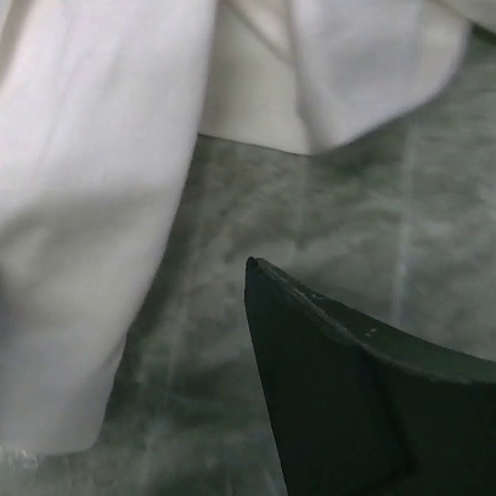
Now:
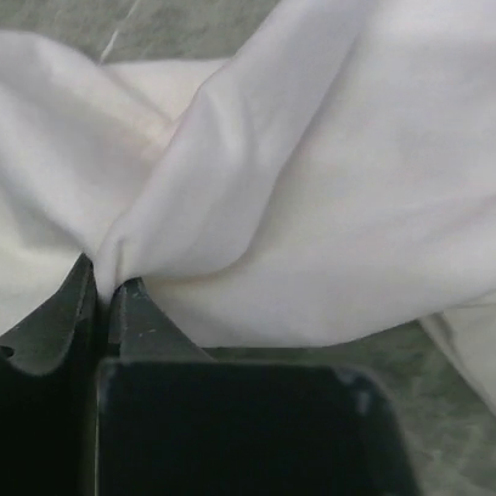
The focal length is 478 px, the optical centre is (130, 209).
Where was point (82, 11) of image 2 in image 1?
out of view
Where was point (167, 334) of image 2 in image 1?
on the gripper
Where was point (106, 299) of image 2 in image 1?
on the gripper
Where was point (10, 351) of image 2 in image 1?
on the gripper
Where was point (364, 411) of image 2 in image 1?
on the gripper
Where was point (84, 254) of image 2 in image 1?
moved
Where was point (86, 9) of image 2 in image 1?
out of view
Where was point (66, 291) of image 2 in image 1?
on the gripper
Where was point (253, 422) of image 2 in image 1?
on the gripper
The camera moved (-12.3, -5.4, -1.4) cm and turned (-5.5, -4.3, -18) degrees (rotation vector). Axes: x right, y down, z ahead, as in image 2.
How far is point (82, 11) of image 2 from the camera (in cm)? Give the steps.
In image 1: out of view, so can't triangulate
Depth ≈ 21.6 cm
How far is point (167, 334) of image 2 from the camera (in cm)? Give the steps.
In image 1: it moves with the camera, so can't triangulate
Depth ≈ 8.6 cm
